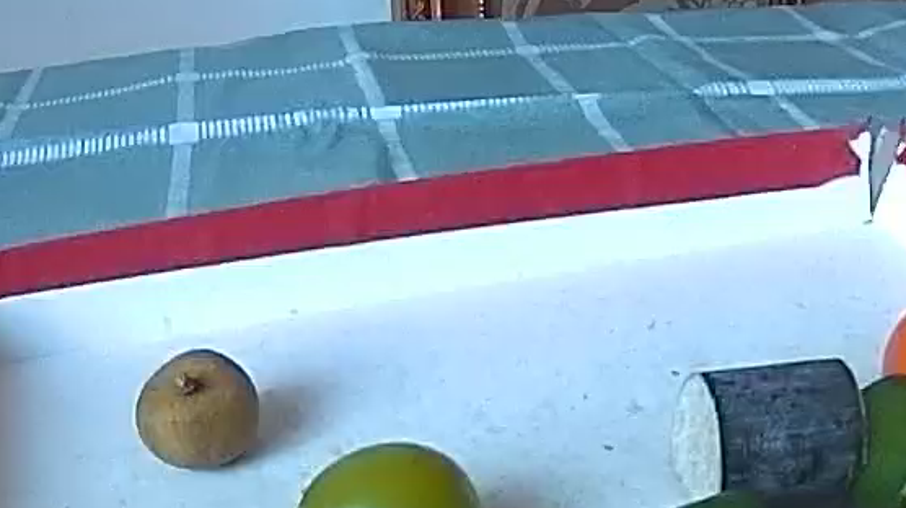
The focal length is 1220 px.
Operator: how wide would u say the small brown round fruit at pixel [199, 406] is
A rough figure will do.
Robot: 3 centimetres
Operator: Depth reading at the small brown round fruit at pixel [199, 406]? A rough figure will do.
Robot: 28 centimetres
